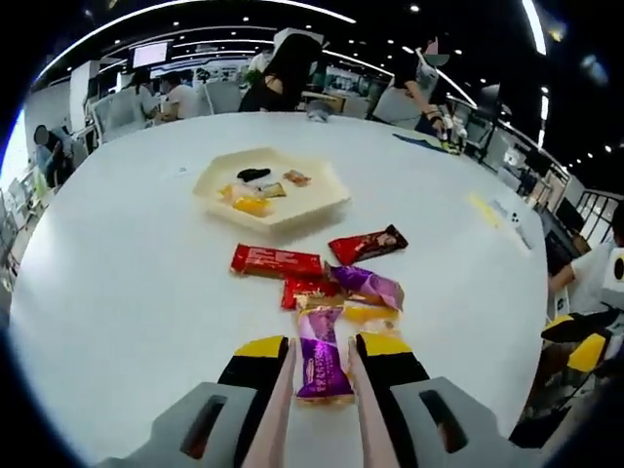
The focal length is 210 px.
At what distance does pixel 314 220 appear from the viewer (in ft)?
0.850

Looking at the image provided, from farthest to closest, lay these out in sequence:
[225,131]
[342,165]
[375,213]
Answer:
1. [225,131]
2. [342,165]
3. [375,213]

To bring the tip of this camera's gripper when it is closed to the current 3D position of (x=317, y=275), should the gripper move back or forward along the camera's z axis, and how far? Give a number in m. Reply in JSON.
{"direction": "forward", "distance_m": 0.059}

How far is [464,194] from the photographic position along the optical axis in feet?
1.583

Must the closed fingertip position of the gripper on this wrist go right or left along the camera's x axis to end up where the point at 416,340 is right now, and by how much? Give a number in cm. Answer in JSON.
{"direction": "right", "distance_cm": 9.4}

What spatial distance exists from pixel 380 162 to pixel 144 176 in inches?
21.38

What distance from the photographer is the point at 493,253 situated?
0.291 meters

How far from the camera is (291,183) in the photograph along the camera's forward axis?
309 mm

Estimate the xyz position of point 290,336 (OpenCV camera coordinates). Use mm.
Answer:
(-22, 76, 149)

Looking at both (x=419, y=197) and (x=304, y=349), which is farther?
(x=419, y=197)

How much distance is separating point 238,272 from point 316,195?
165 millimetres

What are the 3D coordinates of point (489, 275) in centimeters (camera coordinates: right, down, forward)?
(27.7, 5.7, 24.4)

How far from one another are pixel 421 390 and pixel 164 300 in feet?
0.648

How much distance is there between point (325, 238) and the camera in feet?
0.784

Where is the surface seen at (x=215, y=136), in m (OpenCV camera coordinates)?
(-0.282, -0.288, 0.469)

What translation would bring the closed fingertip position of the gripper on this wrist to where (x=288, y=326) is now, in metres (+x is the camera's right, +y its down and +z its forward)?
(-0.021, 0.019, 0.031)

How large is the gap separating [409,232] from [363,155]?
11.86 inches

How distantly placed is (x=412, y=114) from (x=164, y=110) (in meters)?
2.002

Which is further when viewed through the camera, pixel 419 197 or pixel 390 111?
pixel 390 111

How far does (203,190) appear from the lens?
22.9 cm

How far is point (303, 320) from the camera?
0.483 ft

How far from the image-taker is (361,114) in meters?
3.853

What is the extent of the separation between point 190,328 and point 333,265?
0.490 ft

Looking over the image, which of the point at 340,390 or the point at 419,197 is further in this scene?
the point at 419,197

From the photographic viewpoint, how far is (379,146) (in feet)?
2.023

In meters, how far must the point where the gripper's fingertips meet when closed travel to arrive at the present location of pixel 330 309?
0.034

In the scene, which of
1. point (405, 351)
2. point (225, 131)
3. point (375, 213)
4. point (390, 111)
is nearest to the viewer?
point (405, 351)
